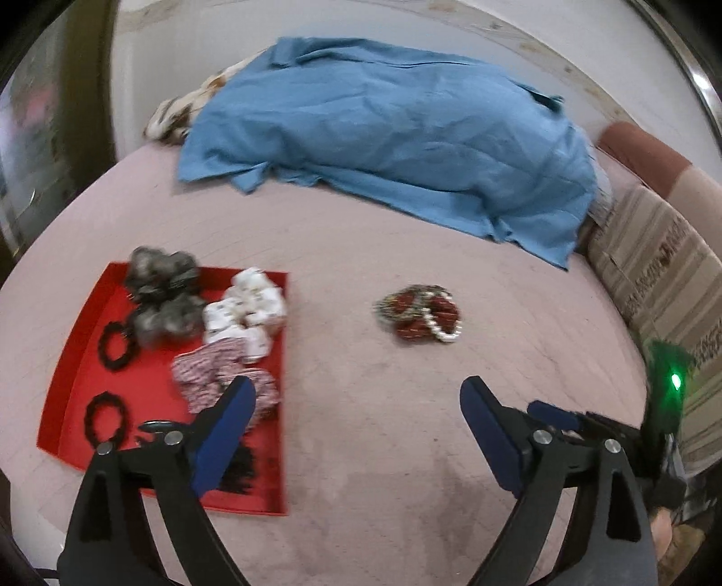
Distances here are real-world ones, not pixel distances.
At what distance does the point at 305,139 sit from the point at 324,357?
1.378 feet

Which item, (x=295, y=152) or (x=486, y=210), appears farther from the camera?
(x=486, y=210)

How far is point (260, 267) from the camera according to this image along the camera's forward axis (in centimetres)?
33.6

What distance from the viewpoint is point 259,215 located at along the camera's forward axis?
411mm

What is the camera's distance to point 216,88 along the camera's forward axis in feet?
1.585

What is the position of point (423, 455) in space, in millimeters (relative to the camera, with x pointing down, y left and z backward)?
(143, -60, -222)

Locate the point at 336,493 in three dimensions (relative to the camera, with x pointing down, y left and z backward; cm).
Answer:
(15.6, 1.8, -18.4)

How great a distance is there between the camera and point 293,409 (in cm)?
22.9

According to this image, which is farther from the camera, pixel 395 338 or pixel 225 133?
pixel 225 133

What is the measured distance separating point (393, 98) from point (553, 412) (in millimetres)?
603

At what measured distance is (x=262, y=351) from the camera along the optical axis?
0.236 metres

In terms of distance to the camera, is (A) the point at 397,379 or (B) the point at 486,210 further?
(B) the point at 486,210

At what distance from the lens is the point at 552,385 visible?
309 millimetres

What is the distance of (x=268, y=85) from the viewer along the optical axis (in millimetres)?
486

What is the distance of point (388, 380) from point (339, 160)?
17.03 inches

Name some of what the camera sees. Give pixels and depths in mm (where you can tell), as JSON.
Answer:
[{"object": "white dotted scrunchie", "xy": [248, 307], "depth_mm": 248}, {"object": "grey fuzzy scrunchie", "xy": [160, 295], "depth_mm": 219}, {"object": "blue garment", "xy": [384, 131], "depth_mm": 460}, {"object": "patterned cloth", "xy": [181, 113], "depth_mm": 455}, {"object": "plaid scrunchie", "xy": [217, 374], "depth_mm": 194}, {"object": "striped cushion", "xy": [659, 271]}]

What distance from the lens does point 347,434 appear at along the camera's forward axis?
0.736 feet

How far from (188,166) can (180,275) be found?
33.9cm
